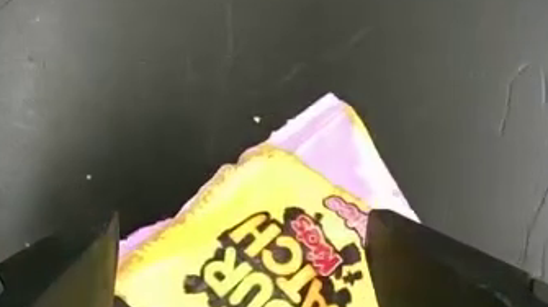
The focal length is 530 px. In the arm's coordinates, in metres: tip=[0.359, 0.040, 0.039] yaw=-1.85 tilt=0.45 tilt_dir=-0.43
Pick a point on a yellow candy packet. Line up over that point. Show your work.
Yellow candy packet: pixel (277, 284)
Going straight down, the gripper lands at: (239, 233)
Error right in the picture: about 0.007 m
Error up in the picture: about -0.011 m
Picture right, in the arm's axes = (cos(yaw), sin(yaw)) = (cos(-1.85), sin(-1.85)) = (-0.276, -0.961)
Picture up, in the arm's axes = (-sin(yaw), cos(yaw)) = (0.961, -0.276)
Move = error right * picture right + error up * picture up = 0.007 * (-0.276, -0.961) + (-0.011) * (0.961, -0.276) = (-0.013, -0.004) m
Goal = tip + move = (0.359, 0.040) + (-0.013, -0.004) = (0.346, 0.036) m
Distance to move = sqrt((-0.013)^2 + (-0.004)^2) = 0.014 m
Lined up before the move (within 0.02 m)? 0.014 < 0.02, so yes
